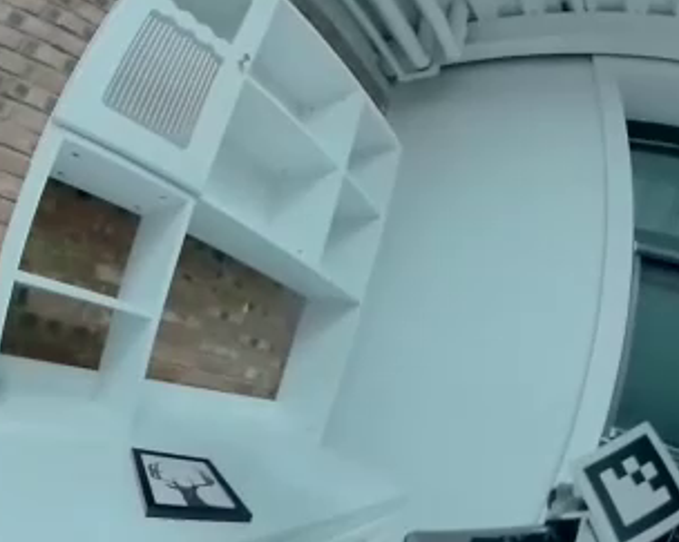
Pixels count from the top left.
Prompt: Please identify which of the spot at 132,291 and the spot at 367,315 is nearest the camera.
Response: spot at 132,291

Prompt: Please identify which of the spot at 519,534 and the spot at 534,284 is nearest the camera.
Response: spot at 519,534

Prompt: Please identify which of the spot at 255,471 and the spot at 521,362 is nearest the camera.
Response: spot at 255,471

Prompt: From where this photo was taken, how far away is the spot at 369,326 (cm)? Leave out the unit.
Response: 136.0

